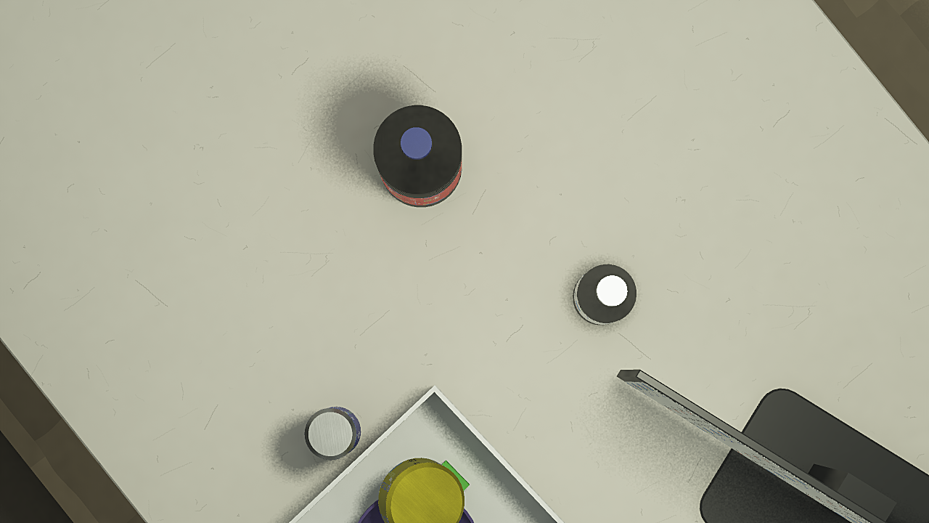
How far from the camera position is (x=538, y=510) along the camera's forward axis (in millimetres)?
3001

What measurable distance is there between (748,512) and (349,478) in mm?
426

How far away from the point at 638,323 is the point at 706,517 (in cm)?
21.8

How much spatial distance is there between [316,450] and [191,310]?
0.243m

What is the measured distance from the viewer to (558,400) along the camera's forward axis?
9.871ft

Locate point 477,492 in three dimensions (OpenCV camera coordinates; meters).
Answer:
(0.014, 0.246, 3.002)

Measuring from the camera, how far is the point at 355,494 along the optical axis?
300.1 centimetres

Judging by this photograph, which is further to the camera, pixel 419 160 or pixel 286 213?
pixel 286 213

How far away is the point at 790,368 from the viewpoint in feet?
9.875

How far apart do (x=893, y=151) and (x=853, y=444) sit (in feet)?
1.040

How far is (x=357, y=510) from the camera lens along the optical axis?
300.1cm

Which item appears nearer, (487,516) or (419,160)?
(419,160)

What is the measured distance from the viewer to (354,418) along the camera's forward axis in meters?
2.950

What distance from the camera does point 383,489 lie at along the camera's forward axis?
2888 mm

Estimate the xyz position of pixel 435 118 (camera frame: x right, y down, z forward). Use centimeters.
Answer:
(-2.9, -14.0, 276.8)

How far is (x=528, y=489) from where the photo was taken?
113.58 inches

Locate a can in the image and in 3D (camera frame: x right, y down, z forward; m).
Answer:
(332,433), at (-0.134, 0.175, 2.873)
